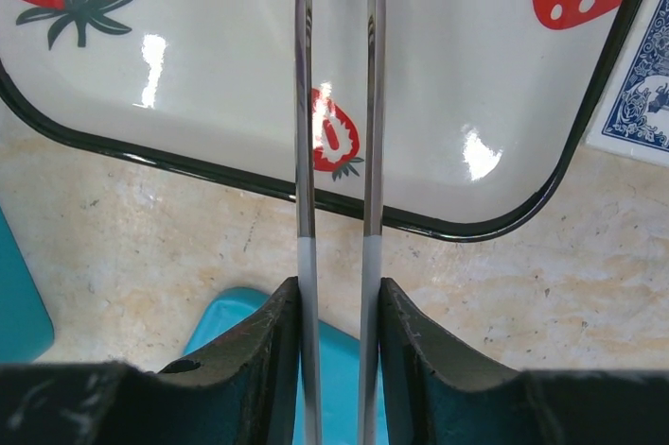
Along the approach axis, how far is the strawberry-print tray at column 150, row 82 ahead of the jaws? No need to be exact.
0.10 metres
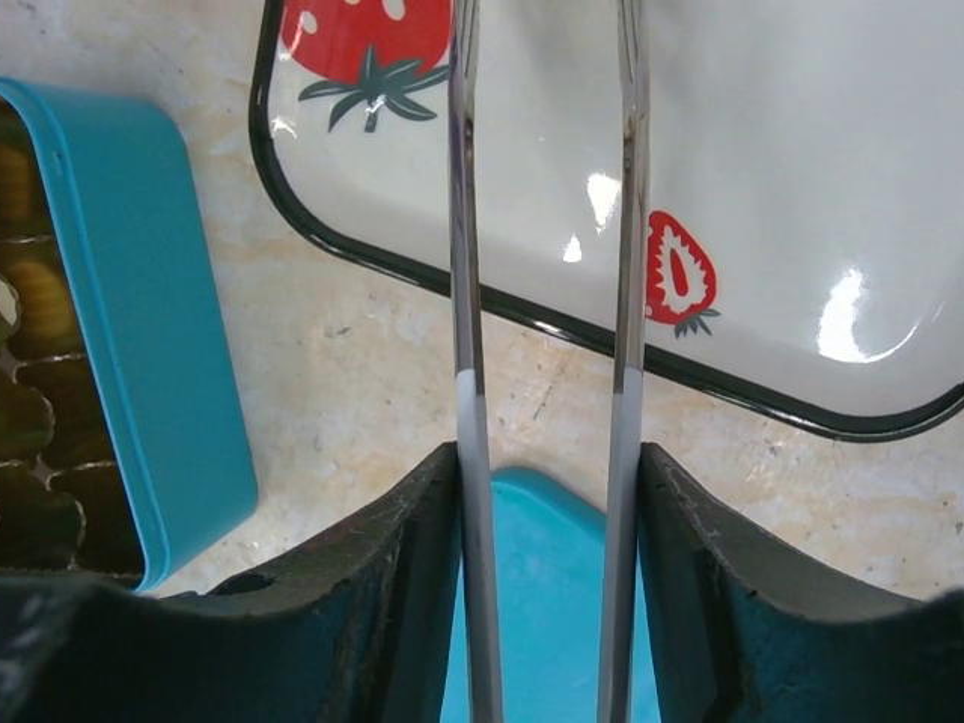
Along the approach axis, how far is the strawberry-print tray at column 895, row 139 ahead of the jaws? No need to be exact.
0.11 metres
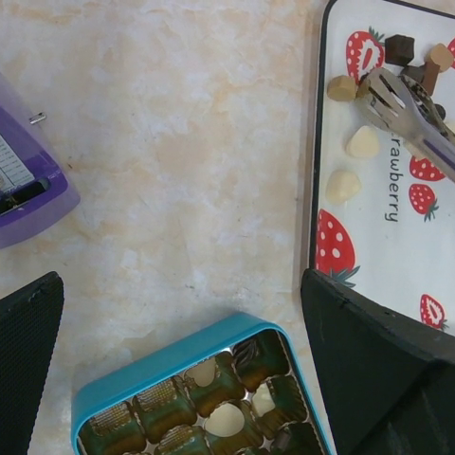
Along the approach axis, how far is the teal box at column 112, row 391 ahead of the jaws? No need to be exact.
0.02 metres
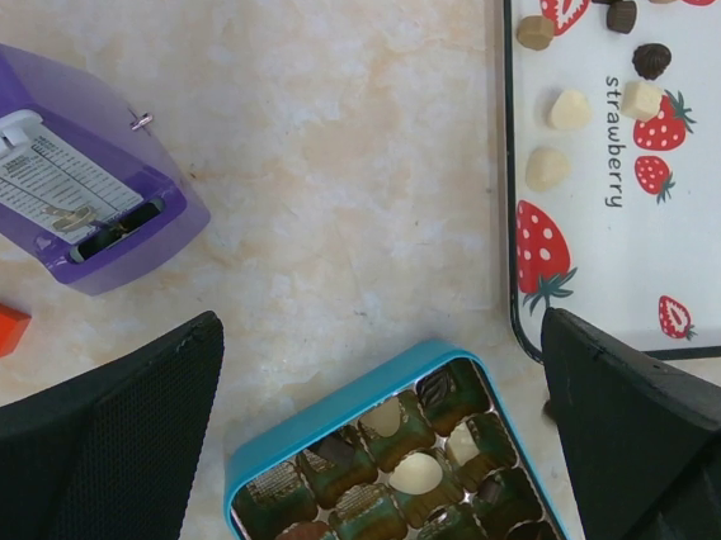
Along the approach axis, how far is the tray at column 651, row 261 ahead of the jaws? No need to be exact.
0.21 metres
